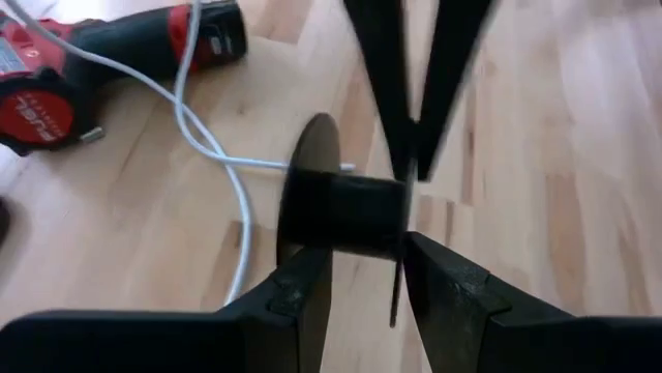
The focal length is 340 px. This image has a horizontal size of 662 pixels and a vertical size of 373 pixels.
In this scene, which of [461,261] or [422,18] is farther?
[422,18]

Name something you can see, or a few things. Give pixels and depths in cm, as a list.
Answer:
- red drill [71,67]: 22.2 cm
- black spool [347,211]: 10.9 cm

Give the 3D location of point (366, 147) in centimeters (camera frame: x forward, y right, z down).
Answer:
(27.5, 2.8, -3.4)

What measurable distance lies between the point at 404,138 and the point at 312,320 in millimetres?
54

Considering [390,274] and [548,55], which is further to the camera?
[548,55]

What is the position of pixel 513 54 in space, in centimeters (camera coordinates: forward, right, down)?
(34.4, 18.7, -14.0)

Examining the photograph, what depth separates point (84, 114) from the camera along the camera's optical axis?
0.23 metres

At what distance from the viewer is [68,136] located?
235 millimetres

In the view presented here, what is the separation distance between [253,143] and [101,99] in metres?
0.13

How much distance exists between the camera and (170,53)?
260 mm

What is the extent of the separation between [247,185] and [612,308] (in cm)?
27.8

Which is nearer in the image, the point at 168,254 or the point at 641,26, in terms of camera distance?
the point at 168,254

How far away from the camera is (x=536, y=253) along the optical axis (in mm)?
249

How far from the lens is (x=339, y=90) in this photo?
0.30m

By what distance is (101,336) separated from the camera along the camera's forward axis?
0.04m

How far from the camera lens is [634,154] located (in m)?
0.30

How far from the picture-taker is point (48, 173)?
0.780 ft

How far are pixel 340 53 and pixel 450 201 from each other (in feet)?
0.57
